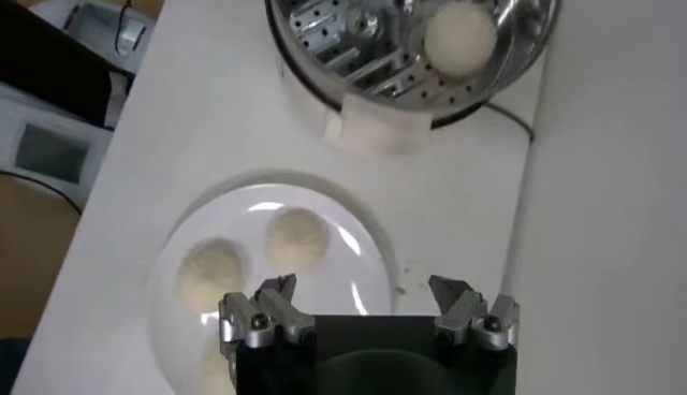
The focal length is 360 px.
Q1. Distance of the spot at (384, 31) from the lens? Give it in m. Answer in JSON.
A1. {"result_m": 0.391}

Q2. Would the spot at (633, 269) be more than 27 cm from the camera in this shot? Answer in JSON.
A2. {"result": true}

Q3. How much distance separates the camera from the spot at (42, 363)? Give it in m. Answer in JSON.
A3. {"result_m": 0.434}

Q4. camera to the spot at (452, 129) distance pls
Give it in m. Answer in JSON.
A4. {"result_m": 0.545}

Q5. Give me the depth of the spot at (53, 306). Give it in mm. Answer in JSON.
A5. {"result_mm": 443}

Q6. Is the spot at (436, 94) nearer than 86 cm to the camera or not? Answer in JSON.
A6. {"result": true}

